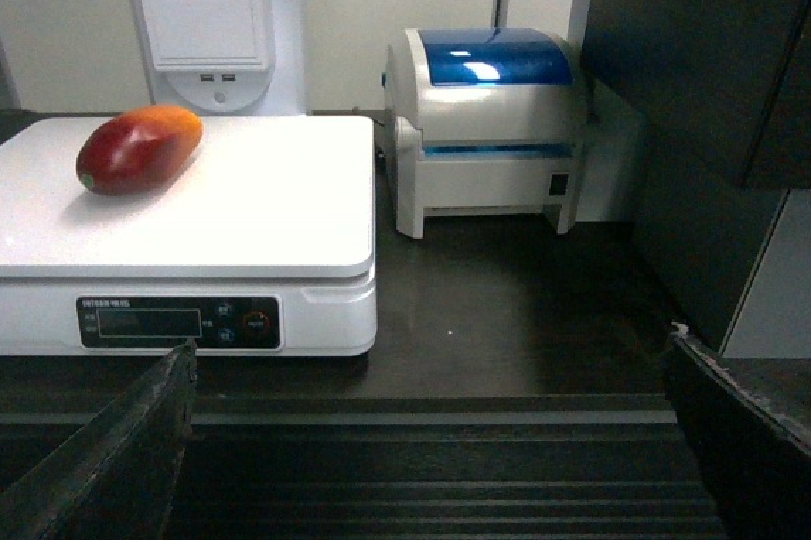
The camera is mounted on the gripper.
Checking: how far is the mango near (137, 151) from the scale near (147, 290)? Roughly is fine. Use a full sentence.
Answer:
The distance separating the mango near (137, 151) and the scale near (147, 290) is roughly 11 centimeters.
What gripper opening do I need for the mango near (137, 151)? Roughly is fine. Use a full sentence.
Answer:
Edge to edge, the mango near (137, 151) spans 6 centimeters.
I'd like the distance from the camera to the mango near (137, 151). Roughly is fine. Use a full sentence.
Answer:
From the lens, the mango near (137, 151) is about 41 centimeters away.
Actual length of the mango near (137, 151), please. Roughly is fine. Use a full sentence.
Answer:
The span of the mango near (137, 151) along its longest direction is 10 centimeters.
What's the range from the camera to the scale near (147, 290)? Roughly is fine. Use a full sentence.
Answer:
The z-distance from the camera to the scale near (147, 290) is 36 centimeters.
